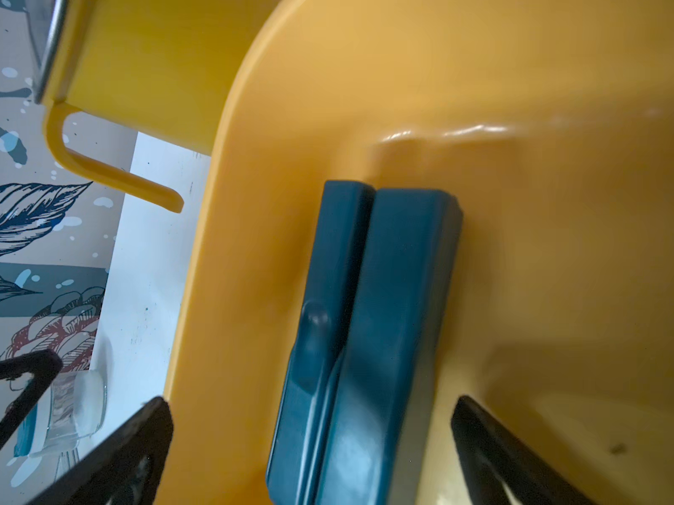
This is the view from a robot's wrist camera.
Question: What depth would a depth sensor at the camera report for pixel x=587, y=25?
A: 3.0 in
B: 11.0 in
C: 5.7 in
D: 21.1 in
Answer: A: 3.0 in

Question: Find the depth of pixel x=219, y=278.
A: 4.6 in
B: 17.8 in
C: 9.0 in
D: 35.3 in
Answer: A: 4.6 in

Question: Please determine whether pixel x=66, y=359 is closer to the camera than pixel x=327, y=458.
A: Yes
B: No
Answer: B: No

Question: Pixel x=519, y=453 and pixel x=585, y=146: which one is nearer to the camera?
A: pixel x=585, y=146
B: pixel x=519, y=453
Answer: B: pixel x=519, y=453

Question: what depth is pixel x=339, y=248 at
A: 4.4 in
B: 2.8 in
Answer: A: 4.4 in

